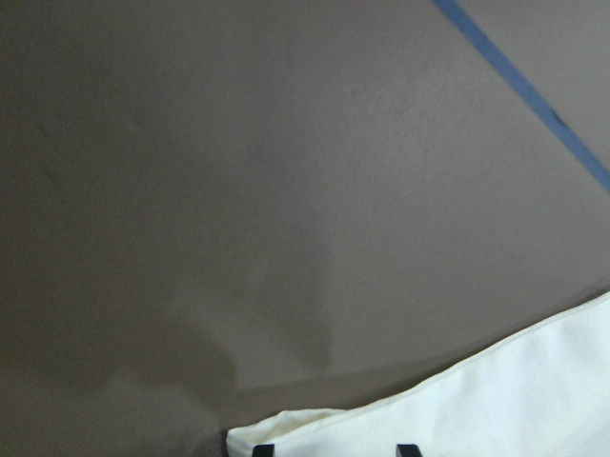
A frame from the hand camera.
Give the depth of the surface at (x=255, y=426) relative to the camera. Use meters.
Somewhere near 0.174 m.
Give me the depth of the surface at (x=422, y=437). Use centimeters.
It's roughly 20.3 cm from the lens.
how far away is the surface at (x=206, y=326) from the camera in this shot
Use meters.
Estimated at 0.167 m.
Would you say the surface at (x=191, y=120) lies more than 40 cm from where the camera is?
Nope.
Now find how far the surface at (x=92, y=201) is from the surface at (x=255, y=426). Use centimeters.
10.5 cm
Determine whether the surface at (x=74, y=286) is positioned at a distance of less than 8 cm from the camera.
Nope.
